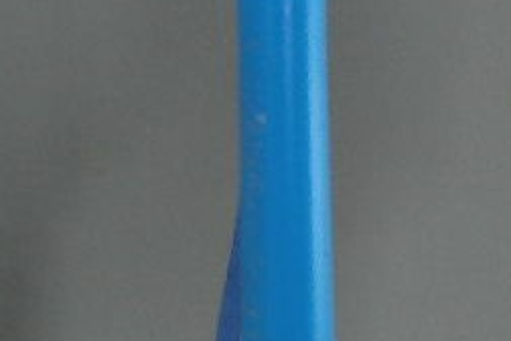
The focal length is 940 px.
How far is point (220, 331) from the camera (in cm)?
37.1
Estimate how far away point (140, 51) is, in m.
0.373
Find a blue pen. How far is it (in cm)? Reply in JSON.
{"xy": [284, 218], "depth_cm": 15.1}
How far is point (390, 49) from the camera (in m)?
0.377
